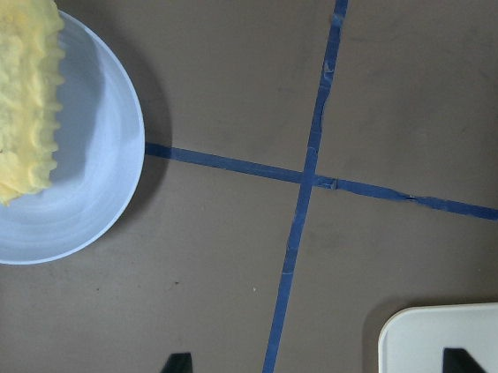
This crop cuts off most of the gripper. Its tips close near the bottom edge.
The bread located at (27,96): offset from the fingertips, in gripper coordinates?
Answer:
Left 18.8 cm; up 12.3 cm; forward 13.4 cm.
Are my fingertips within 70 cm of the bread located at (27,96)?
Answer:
Yep.
